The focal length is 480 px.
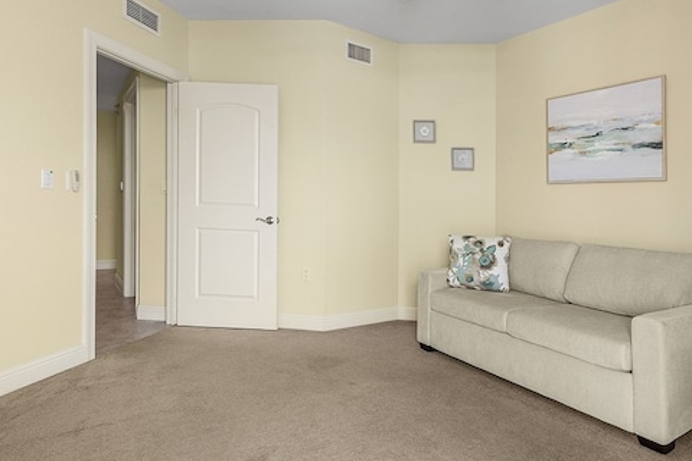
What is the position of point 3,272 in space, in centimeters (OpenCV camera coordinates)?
(-183, 23, 274)

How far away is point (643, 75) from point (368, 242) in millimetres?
2473

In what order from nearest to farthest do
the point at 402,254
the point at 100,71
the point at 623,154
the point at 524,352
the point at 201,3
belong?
the point at 524,352, the point at 623,154, the point at 201,3, the point at 402,254, the point at 100,71

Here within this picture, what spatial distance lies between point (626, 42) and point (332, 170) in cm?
240

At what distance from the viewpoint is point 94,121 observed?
10.9 feet

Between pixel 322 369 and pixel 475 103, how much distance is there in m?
2.72

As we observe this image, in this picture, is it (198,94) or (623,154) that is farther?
(198,94)

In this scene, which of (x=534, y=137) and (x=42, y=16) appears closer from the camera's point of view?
(x=42, y=16)

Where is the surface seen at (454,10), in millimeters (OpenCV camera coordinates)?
(838, -1680, 3583)

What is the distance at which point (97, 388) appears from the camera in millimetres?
2823

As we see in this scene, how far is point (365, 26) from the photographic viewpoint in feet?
13.3

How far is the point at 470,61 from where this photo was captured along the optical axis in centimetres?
426

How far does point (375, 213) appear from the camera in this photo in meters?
4.33

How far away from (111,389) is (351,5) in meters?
3.04

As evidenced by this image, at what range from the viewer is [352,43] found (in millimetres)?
4131

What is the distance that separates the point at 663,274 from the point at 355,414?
1.82 m

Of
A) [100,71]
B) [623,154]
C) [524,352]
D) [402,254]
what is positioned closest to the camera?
[524,352]

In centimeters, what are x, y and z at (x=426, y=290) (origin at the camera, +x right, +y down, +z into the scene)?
(59, 44, 346)

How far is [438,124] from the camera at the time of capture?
4.34 meters

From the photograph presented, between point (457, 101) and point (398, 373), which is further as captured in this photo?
point (457, 101)

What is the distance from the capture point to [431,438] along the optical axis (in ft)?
7.00

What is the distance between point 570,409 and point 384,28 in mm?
3232

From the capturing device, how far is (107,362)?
10.7 ft
